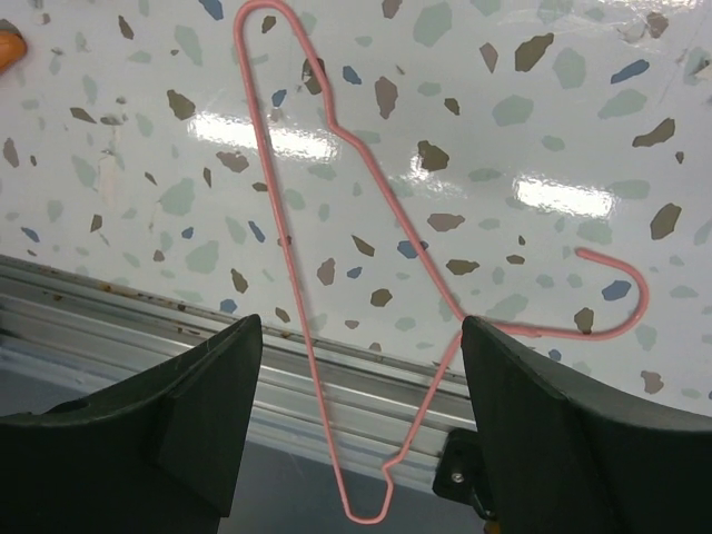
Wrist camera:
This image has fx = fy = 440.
How far does the camera sit from the surface at column 11, row 164? Give it in centimetres. Roughly is fine.
Answer: 31 cm
How far does the camera sit from the surface at column 620, row 294? Give it in centimetres. Roughly is fine.
Answer: 26 cm
How far does the camera sit from the surface at column 610, row 165? Give it in centimetres. Roughly is fine.
Answer: 22 cm
How far does the camera sit from the surface at column 304, row 399? Give it in centimetres. Roughly is fine.
Answer: 35 cm
How far does the camera sit from the surface at column 501, row 433? Give it in centimetres. Roughly is fine.
Answer: 11 cm
How far does the camera sit from the surface at column 108, row 181? Give it in centimetres. Roughly is fine.
Answer: 30 cm
